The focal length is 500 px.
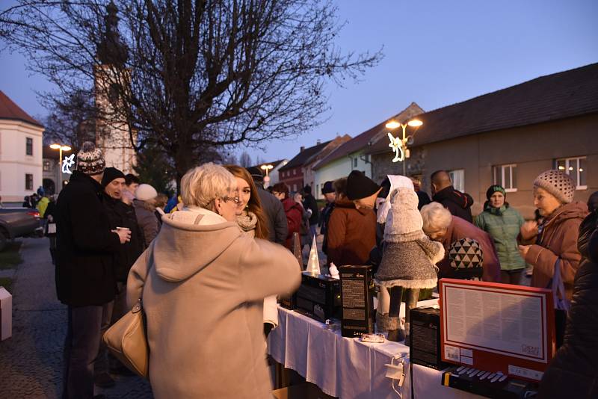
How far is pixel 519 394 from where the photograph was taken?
1951 millimetres

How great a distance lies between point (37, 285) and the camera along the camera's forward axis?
10047 mm

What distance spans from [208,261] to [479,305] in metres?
1.17

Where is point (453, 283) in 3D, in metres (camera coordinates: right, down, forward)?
(0.69, 0.38, 2.26)

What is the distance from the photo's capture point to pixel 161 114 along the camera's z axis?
8.41m

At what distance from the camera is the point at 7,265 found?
42.0ft

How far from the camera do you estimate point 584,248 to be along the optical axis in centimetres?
167

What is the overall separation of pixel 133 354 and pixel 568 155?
20188 mm

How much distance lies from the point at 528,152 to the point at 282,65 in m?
15.5

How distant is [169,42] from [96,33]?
1204mm

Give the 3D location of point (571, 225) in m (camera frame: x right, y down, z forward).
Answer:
(1.70, 0.16, 3.15)

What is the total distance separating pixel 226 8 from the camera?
8258 mm

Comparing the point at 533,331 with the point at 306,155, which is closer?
the point at 533,331

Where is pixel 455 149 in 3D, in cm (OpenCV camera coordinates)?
(772, -249, 2481)

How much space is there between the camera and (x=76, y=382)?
3.59 m

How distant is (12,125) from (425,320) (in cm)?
5572

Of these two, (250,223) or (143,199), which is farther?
(143,199)

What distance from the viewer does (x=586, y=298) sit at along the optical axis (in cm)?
158

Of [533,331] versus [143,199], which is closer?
[533,331]

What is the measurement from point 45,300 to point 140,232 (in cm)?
413

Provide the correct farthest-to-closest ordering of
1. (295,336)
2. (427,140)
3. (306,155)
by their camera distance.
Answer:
(306,155)
(427,140)
(295,336)

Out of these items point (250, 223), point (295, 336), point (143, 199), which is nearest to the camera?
point (250, 223)

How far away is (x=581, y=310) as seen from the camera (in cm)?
159
